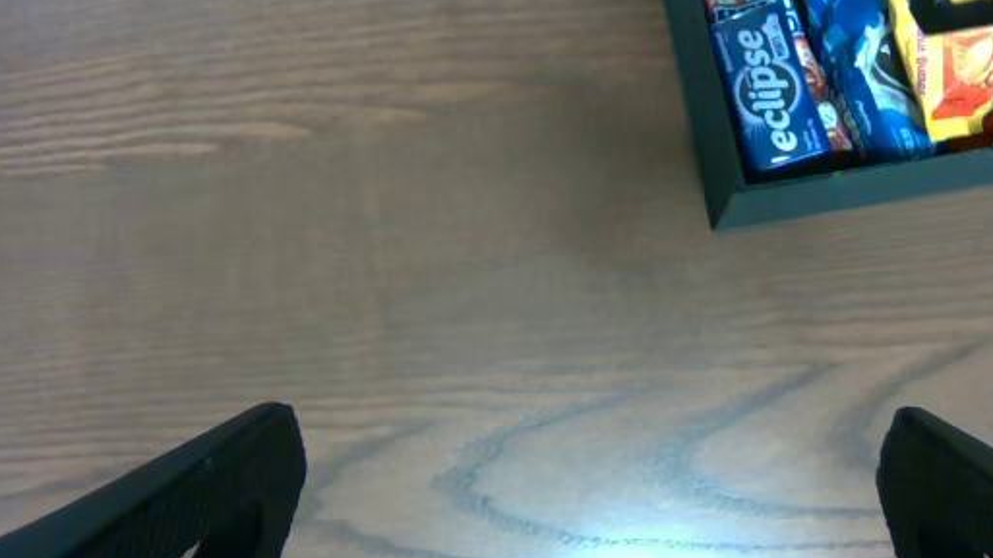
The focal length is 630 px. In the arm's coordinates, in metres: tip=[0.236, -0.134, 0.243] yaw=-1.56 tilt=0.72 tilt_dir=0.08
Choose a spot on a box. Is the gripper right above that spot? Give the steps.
Box: pixel (858, 185)
Spot straight below the gripper: (608, 402)
Gap right in the picture ≈ 0.120 m
Gap up in the picture ≈ 0.102 m
Picture right, in the arm's axes = (cos(yaw), sin(yaw)) = (cos(-1.56), sin(-1.56)) = (0.011, -1.000)
Picture up, in the arm's axes = (-sin(yaw), cos(yaw)) = (1.000, 0.011)
Move = gap right × picture right + gap up × picture up = 0.120 × (0.011, -1.000) + 0.102 × (1.000, 0.011) = (0.103, -0.119) m
Goal = tip + move = (0.236, -0.134) + (0.103, -0.119) = (0.339, -0.253) m
Length of the move = √(0.103² + (-0.119)²) = 0.157 m
Lined up (within 0.02 m)? 0.157 ≥ 0.02, so no
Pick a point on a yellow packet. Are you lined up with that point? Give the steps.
Yellow packet: pixel (953, 59)
Spot straight below the gripper: (608, 402)
Gap right in the picture ≈ 0.159 m
Gap up in the picture ≈ 0.152 m
Picture right, in the arm's axes = (cos(yaw), sin(yaw)) = (cos(-1.56), sin(-1.56)) = (0.011, -1.000)
Picture up, in the arm's axes = (-sin(yaw), cos(yaw)) = (1.000, 0.011)
Move = gap right × picture right + gap up × picture up = 0.159 × (0.011, -1.000) + 0.152 × (1.000, 0.011) = (0.154, -0.157) m
Goal = tip + move = (0.236, -0.134) + (0.154, -0.157) = (0.390, -0.291) m
Length of the move = √(0.154² + (-0.157)²) = 0.220 m
Lined up (within 0.02 m)? 0.220 ≥ 0.02, so no
